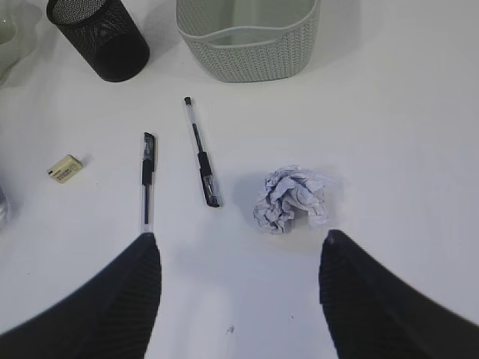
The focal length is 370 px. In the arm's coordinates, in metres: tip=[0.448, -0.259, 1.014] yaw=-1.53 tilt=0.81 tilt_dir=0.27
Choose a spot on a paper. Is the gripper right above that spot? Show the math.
Paper: pixel (293, 197)
Spot straight below the gripper: (291, 279)
Error right in the picture ≈ 0.009 m
Error up in the picture ≈ 0.069 m
Picture right, in the arm's axes = (cos(yaw), sin(yaw)) = (cos(-1.53), sin(-1.53)) = (0.041, -0.999)
Picture up, in the arm's axes = (-sin(yaw), cos(yaw)) = (0.999, 0.041)
Move = error right · picture right + error up · picture up = 0.009 · (0.041, -0.999) + 0.069 · (0.999, 0.041) = (0.069, -0.006) m
Goal = tip + move = (0.448, -0.259) + (0.069, -0.006) = (0.517, -0.265) m
Distance to move = √(0.069² + (-0.006)²) = 0.069 m
Lined up (within 0.02 m)? 0.069 ≥ 0.02, so no
